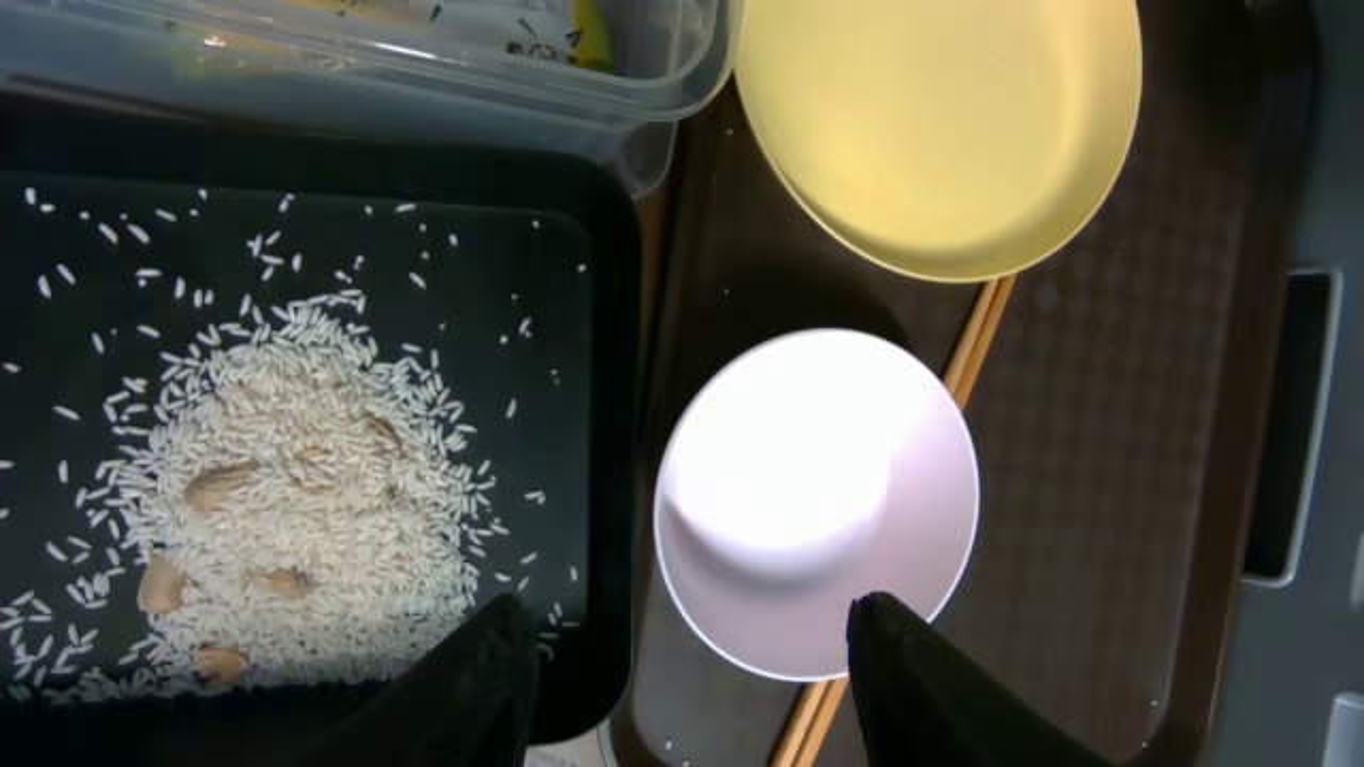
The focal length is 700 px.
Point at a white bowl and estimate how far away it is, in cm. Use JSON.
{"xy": [817, 493], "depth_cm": 28.1}
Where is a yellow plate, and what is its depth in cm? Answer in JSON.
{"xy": [940, 107], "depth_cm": 28.8}
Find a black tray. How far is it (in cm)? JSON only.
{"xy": [107, 162], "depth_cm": 20.4}
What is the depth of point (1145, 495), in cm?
33.0
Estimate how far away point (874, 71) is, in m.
0.279
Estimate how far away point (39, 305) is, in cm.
20.8
